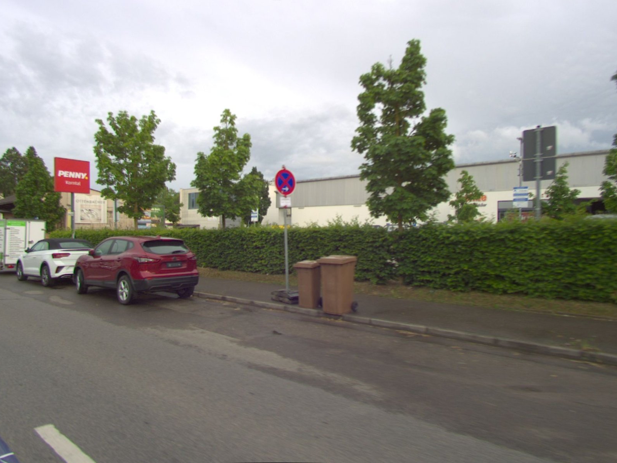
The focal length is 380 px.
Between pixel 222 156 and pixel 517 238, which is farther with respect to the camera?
pixel 222 156

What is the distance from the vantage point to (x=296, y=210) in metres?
56.6

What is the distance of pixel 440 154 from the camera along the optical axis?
9148 mm

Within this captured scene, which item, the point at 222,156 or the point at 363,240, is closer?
the point at 363,240

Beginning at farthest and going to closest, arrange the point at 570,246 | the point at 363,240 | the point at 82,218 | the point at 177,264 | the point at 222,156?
the point at 82,218
the point at 222,156
the point at 363,240
the point at 177,264
the point at 570,246

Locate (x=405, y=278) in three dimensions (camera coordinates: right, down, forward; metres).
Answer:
(2.42, 1.15, 9.95)

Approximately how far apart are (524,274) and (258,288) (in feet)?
20.3

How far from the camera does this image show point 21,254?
13.2 metres

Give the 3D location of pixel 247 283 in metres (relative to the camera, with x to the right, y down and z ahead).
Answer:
(-1.82, 1.50, 11.35)

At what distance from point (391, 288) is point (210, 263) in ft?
21.2

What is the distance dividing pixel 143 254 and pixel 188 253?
1.16m

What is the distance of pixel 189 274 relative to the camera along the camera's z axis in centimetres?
918

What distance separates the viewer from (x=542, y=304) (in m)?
7.73

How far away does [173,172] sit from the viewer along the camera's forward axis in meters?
19.7

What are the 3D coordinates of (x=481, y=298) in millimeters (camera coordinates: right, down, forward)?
(3608, 1366, 8398)

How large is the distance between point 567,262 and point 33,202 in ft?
118

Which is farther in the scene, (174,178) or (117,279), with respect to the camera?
(174,178)

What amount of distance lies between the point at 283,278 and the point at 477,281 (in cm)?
528

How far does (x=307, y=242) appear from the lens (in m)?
11.4

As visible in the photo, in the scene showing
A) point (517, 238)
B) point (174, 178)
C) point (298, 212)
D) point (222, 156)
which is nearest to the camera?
point (517, 238)

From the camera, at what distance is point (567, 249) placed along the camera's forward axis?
25.4ft

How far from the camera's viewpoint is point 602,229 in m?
7.40

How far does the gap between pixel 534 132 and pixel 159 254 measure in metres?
8.55
